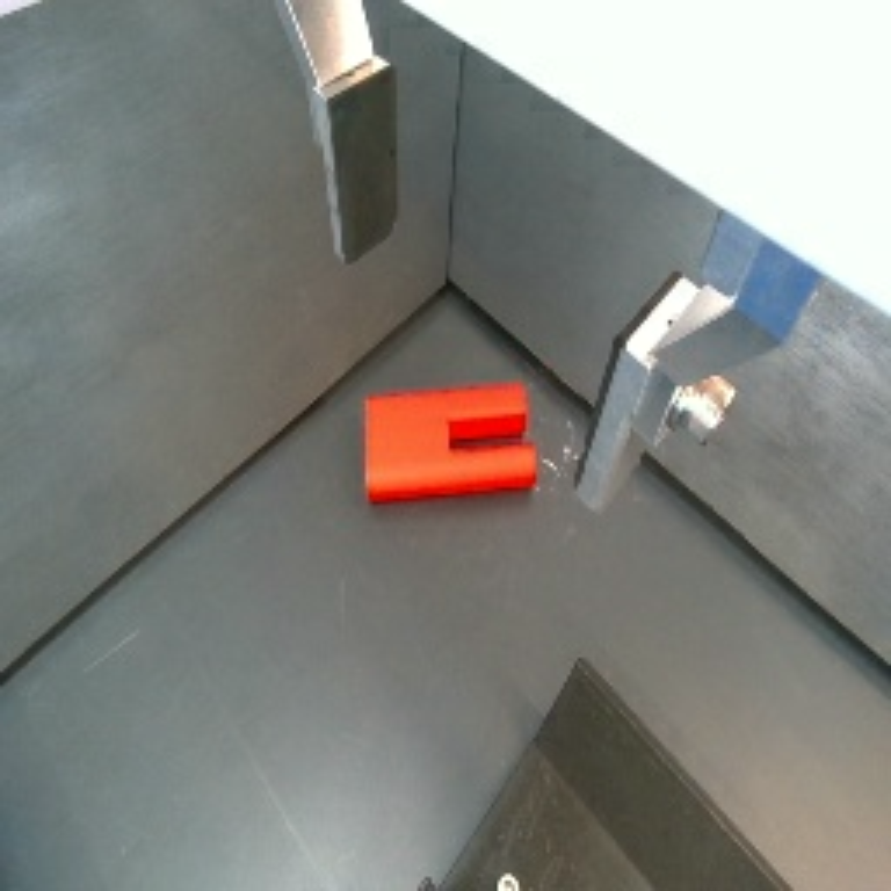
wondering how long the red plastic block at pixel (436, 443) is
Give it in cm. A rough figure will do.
10

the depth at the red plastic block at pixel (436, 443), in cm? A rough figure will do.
33

